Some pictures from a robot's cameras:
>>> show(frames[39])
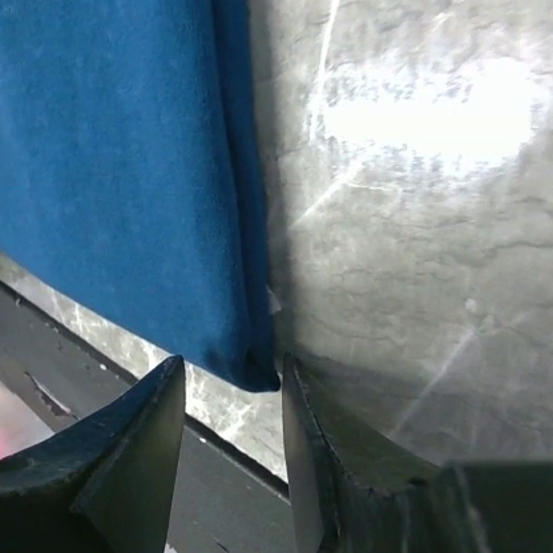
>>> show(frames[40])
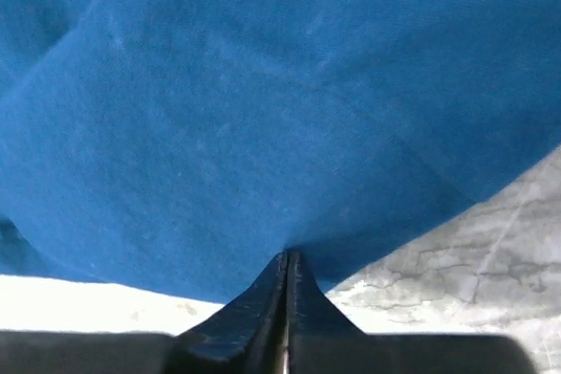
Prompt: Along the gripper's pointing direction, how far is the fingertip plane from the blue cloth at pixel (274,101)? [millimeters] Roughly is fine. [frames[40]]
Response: Approximately 20 mm

